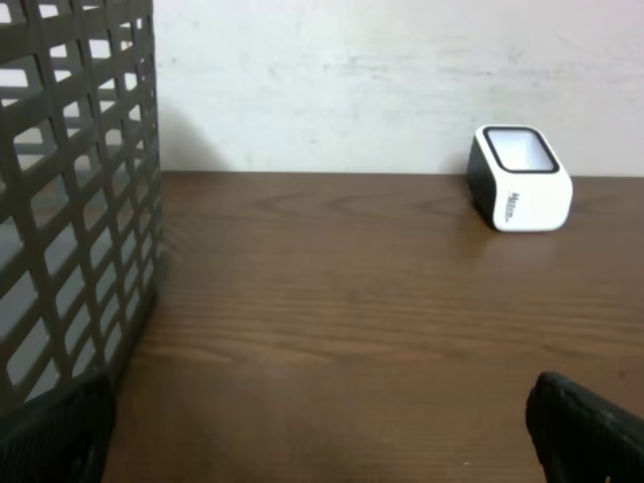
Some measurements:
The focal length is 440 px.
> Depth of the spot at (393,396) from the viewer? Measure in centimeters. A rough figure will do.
Estimated at 30 cm.
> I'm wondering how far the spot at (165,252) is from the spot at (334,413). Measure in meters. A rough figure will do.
It comes to 0.25 m.
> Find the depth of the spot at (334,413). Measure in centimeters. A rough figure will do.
The depth is 28 cm.
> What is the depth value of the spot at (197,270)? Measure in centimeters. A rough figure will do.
I'd say 41 cm.
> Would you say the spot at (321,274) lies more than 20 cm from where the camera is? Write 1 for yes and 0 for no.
1
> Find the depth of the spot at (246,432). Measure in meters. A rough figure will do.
0.27 m.
